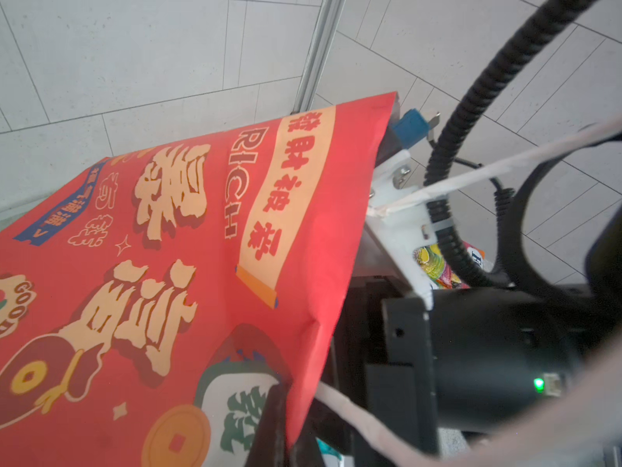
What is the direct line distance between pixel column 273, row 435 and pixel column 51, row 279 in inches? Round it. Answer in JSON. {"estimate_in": 7}
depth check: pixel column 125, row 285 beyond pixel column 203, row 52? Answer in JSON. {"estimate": false}
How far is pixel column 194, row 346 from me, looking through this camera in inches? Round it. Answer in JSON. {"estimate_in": 4}
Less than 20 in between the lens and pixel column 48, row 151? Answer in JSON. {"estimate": true}
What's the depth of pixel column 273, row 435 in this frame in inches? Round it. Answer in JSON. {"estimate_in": 3}
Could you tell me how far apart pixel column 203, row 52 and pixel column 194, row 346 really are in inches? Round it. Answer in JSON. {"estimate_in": 18}
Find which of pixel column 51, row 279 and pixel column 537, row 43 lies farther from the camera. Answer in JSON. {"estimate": "pixel column 51, row 279"}
